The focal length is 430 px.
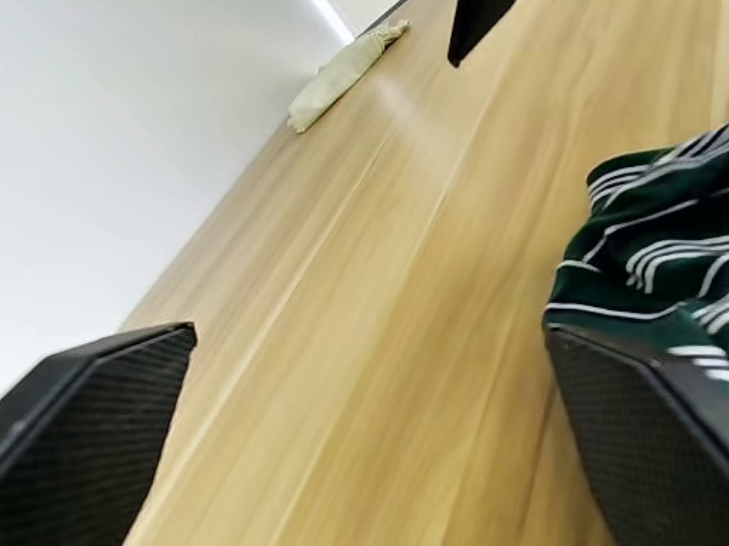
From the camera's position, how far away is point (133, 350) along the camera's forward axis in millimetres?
74

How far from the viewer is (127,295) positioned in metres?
0.655

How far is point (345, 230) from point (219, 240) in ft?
1.049

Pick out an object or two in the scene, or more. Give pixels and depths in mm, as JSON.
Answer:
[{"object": "small pale rag", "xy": [342, 63], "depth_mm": 668}]

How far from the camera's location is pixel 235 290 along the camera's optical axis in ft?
1.401

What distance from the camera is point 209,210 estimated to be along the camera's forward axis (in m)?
0.766

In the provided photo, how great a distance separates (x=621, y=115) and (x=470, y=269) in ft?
0.346

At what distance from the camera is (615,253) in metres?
0.151

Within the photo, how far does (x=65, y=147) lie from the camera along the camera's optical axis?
61.1 centimetres

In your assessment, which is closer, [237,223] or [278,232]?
[278,232]

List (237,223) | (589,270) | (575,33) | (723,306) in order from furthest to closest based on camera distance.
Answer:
(237,223) → (575,33) → (589,270) → (723,306)

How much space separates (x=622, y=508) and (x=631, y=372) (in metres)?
0.022

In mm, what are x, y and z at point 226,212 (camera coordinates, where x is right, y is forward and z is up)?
(-223, 699, 97)

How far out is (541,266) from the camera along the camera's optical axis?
0.184m

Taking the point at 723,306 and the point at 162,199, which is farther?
the point at 162,199

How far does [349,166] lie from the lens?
17.26 inches

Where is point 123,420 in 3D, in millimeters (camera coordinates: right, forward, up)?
(-40, 71, -24)

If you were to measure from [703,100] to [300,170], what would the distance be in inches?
17.18
